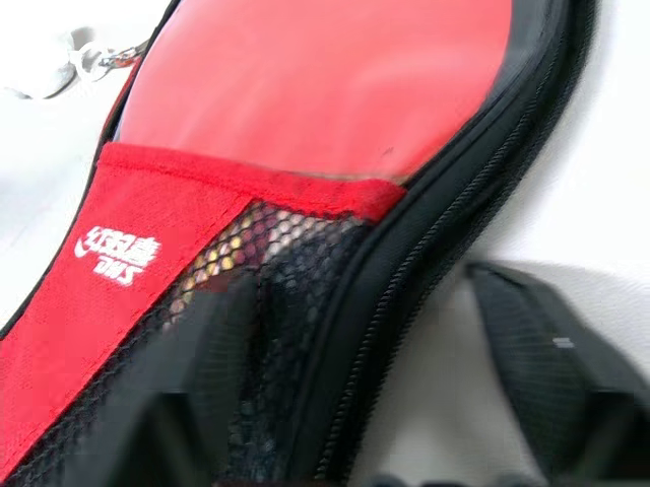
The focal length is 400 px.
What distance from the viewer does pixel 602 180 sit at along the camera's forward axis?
0.336 feet

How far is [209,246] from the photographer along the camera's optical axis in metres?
0.114

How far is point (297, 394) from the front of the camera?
0.086 meters

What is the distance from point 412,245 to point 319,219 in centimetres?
2.4

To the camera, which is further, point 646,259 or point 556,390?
point 646,259

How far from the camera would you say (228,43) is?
160 mm

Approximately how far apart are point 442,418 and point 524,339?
30 millimetres

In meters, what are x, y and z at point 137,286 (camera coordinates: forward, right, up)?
(0.120, -0.055, -0.013)

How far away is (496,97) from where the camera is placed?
10.7cm

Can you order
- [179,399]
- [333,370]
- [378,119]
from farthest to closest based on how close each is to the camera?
[378,119] → [333,370] → [179,399]

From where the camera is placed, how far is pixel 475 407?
92 millimetres

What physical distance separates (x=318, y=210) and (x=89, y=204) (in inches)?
3.76

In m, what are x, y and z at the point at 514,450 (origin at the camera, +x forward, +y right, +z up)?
(0.087, 0.043, -0.046)

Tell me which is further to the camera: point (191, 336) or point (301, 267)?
point (301, 267)

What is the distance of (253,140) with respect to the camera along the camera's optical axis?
0.130m

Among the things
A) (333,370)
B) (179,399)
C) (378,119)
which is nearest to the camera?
(179,399)

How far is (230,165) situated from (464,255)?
2.94 inches

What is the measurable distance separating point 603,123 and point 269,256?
0.317 ft

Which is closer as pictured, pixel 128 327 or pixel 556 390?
pixel 556 390

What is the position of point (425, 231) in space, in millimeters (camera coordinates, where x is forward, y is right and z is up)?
(98, 26, 3)

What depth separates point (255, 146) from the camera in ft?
0.421

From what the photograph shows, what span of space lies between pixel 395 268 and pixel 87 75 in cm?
24.2

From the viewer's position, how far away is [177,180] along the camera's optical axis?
0.134 meters
